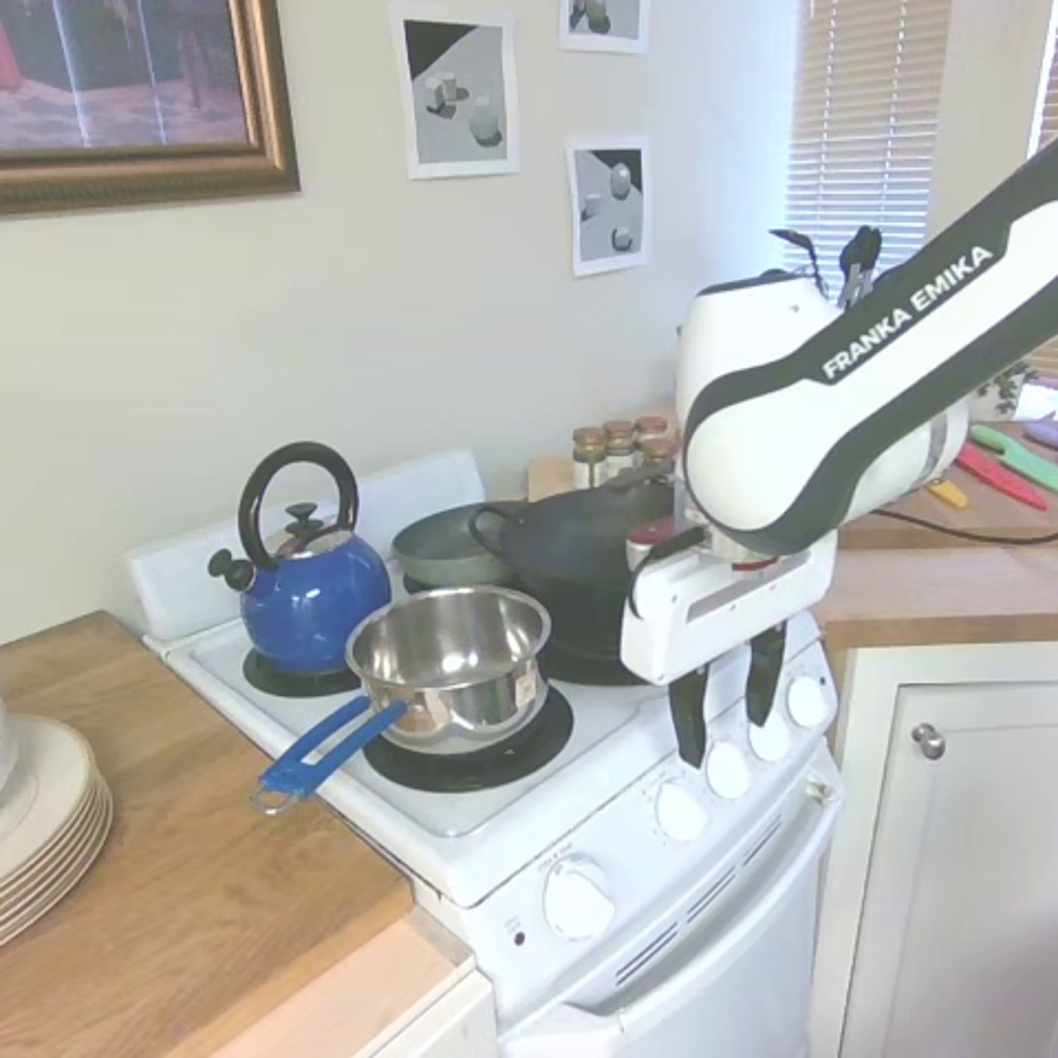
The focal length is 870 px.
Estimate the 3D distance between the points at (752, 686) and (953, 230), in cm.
41.4
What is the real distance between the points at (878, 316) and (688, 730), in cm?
35.6
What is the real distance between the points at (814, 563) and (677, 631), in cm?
14.9
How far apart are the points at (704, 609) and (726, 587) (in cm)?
2.4
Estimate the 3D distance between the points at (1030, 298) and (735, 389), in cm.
13.4
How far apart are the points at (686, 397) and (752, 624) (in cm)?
17.8
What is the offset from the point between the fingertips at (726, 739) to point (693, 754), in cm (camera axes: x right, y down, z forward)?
-3.3, 0.4, -2.9
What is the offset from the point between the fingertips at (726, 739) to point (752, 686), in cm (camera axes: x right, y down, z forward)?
2.4, -4.0, 0.9
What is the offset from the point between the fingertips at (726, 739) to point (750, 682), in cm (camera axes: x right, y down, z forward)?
2.2, -4.3, 1.0
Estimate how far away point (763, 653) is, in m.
0.670
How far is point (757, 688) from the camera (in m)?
0.685
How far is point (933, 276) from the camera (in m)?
0.363
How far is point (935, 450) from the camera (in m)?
0.475
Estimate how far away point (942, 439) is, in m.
0.475
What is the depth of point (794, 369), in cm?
41.5
